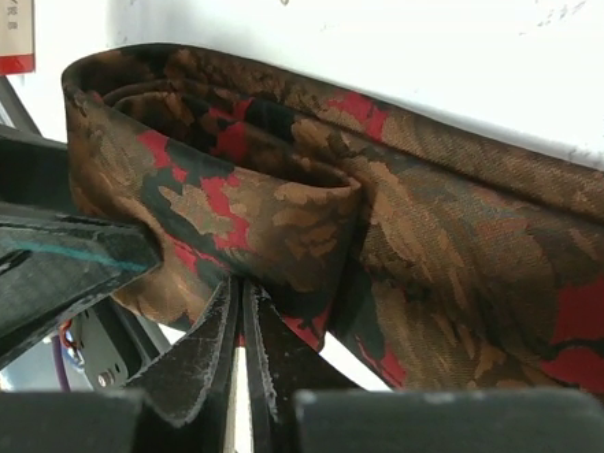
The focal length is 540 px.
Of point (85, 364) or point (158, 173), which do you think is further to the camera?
point (85, 364)

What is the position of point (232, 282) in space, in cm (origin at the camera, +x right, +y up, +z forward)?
(-1.8, -1.4, 13.5)

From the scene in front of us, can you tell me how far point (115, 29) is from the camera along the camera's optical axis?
212mm

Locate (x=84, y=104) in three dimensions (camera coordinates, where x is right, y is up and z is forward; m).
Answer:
(-0.059, 0.033, 0.140)

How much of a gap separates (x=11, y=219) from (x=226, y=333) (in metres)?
0.073

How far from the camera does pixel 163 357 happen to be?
9.0 cm

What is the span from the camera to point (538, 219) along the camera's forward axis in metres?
0.105

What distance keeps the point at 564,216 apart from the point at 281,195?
2.22 inches

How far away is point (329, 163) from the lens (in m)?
0.136

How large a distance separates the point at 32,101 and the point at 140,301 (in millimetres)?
206

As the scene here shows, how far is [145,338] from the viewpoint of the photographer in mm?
293

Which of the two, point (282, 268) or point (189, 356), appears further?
point (282, 268)

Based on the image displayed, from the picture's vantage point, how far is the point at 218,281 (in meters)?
0.144

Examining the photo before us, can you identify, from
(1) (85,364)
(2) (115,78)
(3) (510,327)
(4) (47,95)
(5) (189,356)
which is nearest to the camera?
(5) (189,356)

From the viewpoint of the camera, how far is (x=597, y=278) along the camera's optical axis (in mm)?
99

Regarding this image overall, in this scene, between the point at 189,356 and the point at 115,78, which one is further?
the point at 115,78

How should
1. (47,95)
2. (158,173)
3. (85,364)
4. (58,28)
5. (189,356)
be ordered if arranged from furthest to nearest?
(85,364)
(47,95)
(58,28)
(158,173)
(189,356)

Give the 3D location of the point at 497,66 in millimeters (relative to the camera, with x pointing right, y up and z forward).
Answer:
(38, 31, 108)

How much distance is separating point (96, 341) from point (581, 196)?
290 millimetres

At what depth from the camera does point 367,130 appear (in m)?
0.130

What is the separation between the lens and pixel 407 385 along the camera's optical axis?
14.1cm

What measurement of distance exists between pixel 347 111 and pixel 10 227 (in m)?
0.094

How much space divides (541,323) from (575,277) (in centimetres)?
1.2
